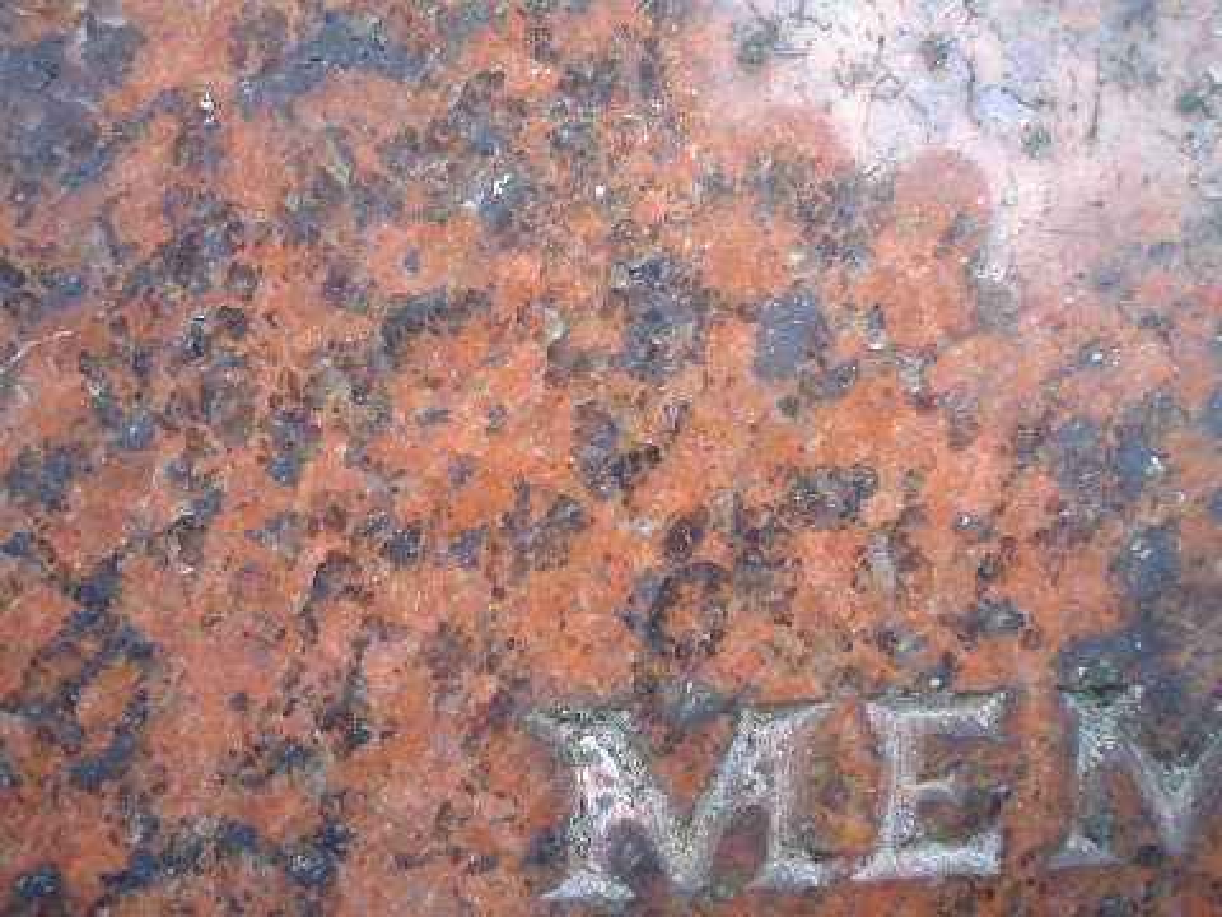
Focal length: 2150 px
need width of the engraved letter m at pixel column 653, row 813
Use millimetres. It measures about 25 millimetres.
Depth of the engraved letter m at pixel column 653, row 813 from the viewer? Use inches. Roughly 9.4 inches from the viewpoint.
